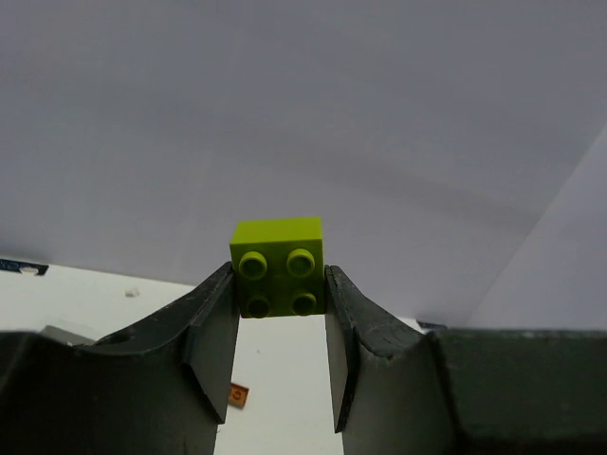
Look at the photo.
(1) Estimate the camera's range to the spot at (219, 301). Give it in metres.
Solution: about 0.106 m
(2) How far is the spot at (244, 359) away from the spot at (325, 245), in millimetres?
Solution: about 300 mm
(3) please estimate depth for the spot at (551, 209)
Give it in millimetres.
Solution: about 909 mm
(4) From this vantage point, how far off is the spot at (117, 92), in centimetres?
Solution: about 58.2 cm
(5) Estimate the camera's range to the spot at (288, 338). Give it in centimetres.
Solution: about 76.0 cm
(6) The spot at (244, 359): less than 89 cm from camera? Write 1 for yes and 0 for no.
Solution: 1
